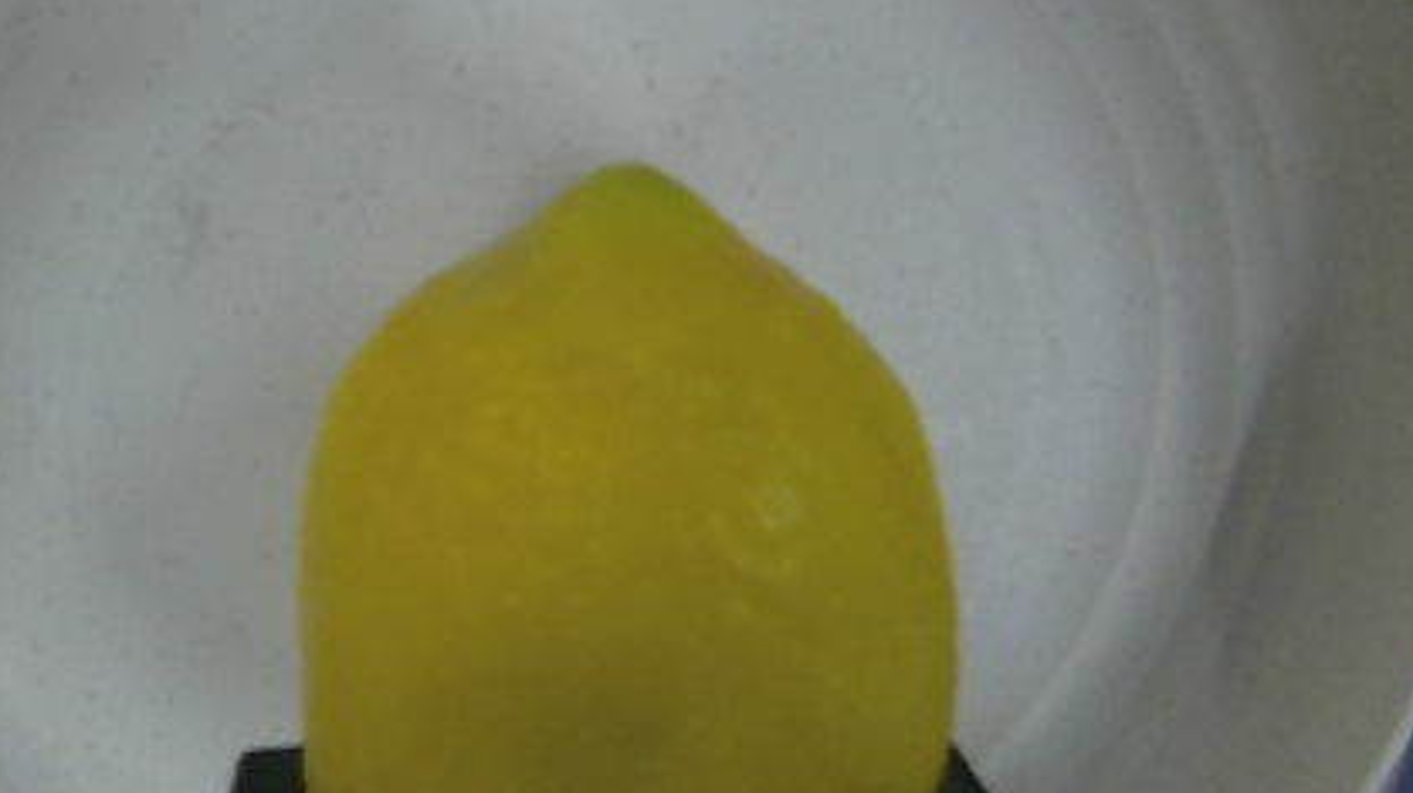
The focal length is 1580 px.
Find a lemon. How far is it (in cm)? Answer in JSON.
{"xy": [625, 584], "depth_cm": 12.3}
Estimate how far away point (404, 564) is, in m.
0.128
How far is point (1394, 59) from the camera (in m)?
0.164
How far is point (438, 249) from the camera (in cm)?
17.7
